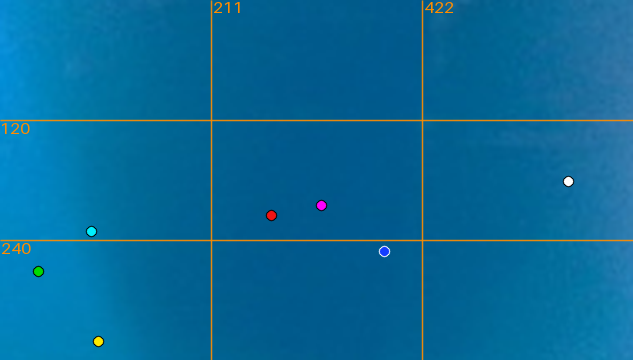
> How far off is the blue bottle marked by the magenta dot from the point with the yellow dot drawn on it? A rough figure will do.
roughly 2cm
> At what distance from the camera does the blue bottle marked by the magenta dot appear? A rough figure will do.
roughly 4cm
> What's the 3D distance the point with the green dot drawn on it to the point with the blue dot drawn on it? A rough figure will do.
roughly 2cm
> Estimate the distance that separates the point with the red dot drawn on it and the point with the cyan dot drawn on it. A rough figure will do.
roughly 1cm
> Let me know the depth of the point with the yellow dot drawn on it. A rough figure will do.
roughly 5cm
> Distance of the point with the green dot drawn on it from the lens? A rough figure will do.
roughly 4cm
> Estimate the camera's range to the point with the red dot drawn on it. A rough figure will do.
roughly 4cm
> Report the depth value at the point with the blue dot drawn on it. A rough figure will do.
roughly 5cm
